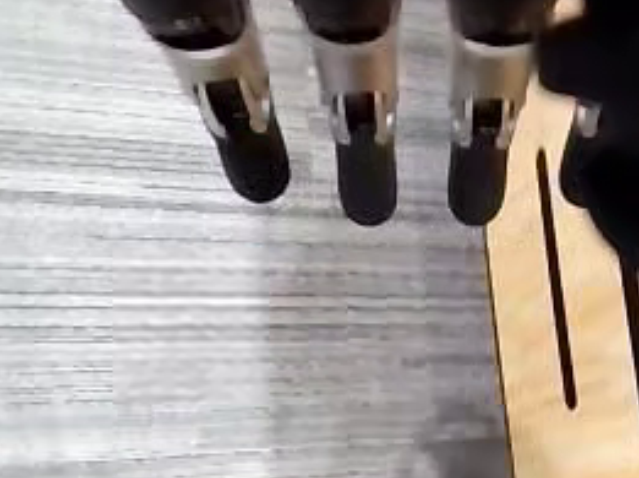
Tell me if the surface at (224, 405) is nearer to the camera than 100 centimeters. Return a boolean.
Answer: true
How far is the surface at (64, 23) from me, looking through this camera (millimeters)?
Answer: about 686 millimeters
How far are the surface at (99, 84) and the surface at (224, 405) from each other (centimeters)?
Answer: about 27.8 centimeters
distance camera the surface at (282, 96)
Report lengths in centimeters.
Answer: about 70.1 centimeters
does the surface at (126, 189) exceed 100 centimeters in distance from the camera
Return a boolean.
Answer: false
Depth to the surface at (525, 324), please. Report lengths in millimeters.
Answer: about 546 millimeters
